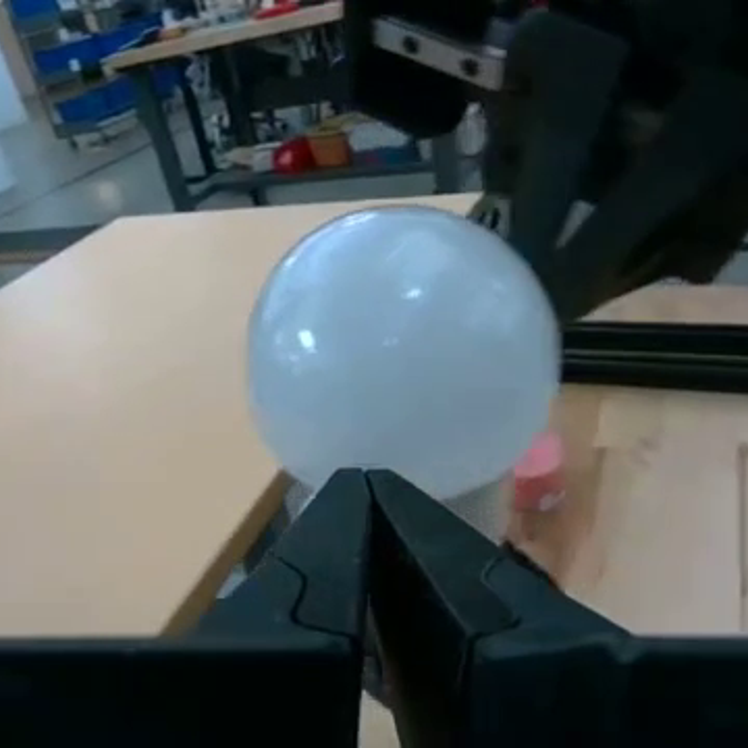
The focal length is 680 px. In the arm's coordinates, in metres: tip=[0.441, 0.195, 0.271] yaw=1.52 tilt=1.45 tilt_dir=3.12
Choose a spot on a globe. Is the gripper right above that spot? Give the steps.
Globe: pixel (366, 449)
Going straight down, the gripper lands: below the picture
Gap right in the picture ≈ 0.000 m
Gap up in the picture ≈ 0.016 m
Picture right, in the arm's axes = (cos(yaw), sin(yaw)) = (cos(1.52), sin(1.52)) = (0.051, 0.999)
Picture up, in the arm's axes = (-sin(yaw), cos(yaw)) = (-0.999, 0.051)
Move = gap right × picture right + gap up × picture up = 0.000 × (0.051, 0.999) + 0.016 × (-0.999, 0.051) = (-0.016, 0.001) m
Goal = tip + move = (0.441, 0.195) + (-0.016, 0.001) = (0.425, 0.196) m
Length of the move = √((-0.016)² + 0.001²) = 0.016 m
Lined up (within 0.02 m)? 0.016 < 0.02, so yes
